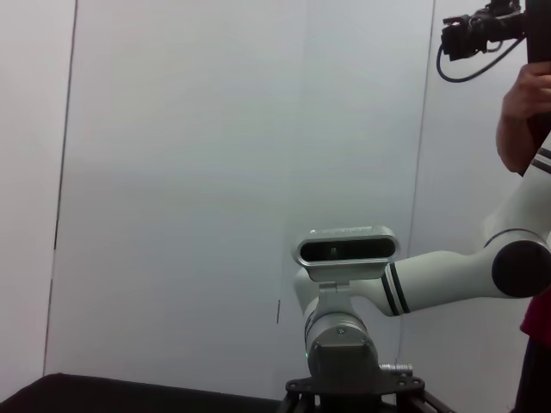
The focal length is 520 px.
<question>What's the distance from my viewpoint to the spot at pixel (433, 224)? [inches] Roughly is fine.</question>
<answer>35</answer>
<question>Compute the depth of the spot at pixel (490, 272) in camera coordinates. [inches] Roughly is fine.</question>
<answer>19</answer>
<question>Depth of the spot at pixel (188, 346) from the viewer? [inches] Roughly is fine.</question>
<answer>33</answer>
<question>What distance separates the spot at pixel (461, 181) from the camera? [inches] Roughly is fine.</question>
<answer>35</answer>
